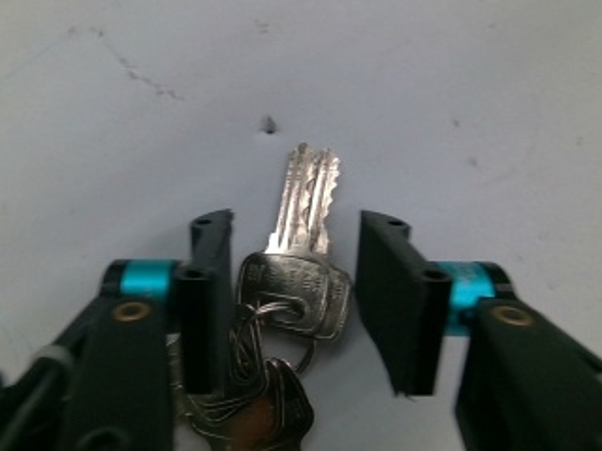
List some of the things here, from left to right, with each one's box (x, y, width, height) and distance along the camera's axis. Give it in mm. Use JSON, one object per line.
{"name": "silver metal key", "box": [237, 145, 113, 195], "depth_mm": 110}
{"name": "metal key ring", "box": [237, 301, 79, 73], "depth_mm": 107}

